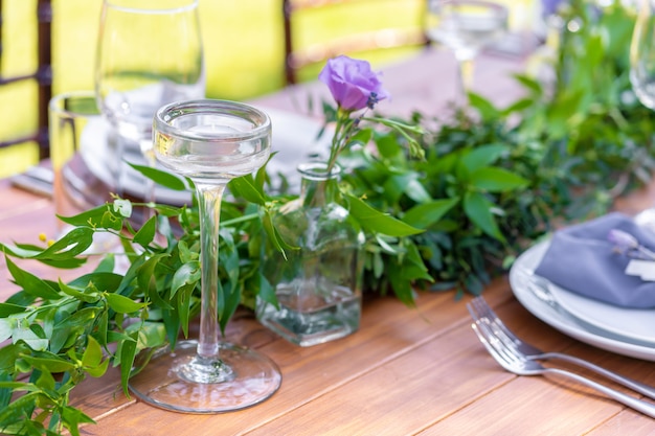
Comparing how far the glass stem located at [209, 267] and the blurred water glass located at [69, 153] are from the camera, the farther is the blurred water glass.
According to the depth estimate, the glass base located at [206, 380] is ninety-nine centimetres from the camera.
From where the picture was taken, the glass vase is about one hundred six centimetres away.
